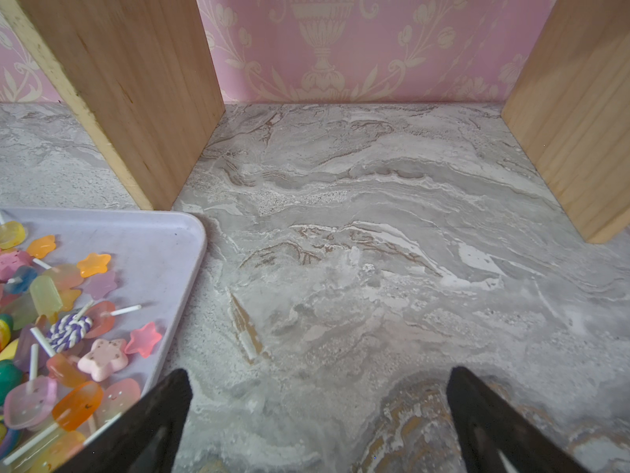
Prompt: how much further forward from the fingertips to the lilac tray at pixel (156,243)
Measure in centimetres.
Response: 13.6 cm

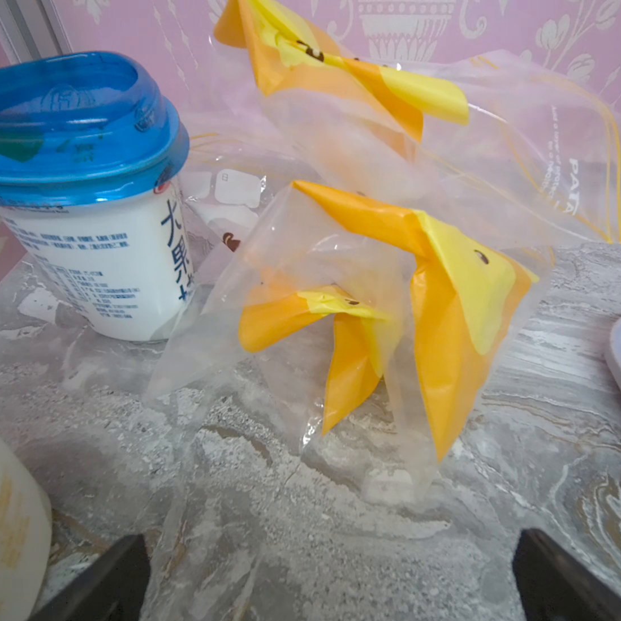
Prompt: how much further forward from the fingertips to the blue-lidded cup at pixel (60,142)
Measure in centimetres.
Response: 9.3 cm

